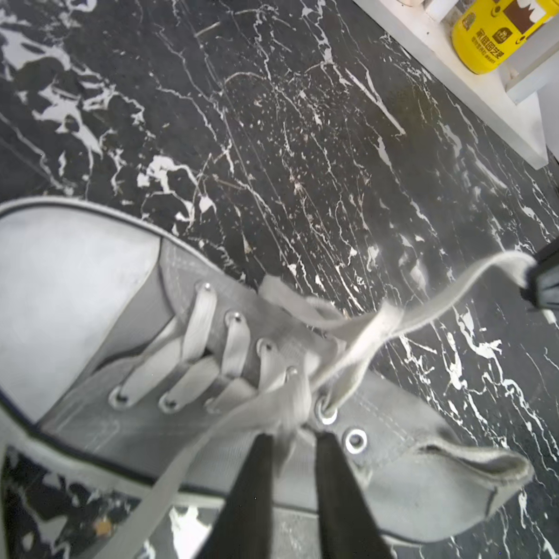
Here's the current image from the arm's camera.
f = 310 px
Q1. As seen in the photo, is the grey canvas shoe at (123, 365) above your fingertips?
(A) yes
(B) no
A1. (A)

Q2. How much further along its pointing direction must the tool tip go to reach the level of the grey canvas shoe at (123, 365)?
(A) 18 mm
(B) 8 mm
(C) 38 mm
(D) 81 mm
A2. (A)

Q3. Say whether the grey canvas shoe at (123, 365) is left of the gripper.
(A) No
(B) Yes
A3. (B)

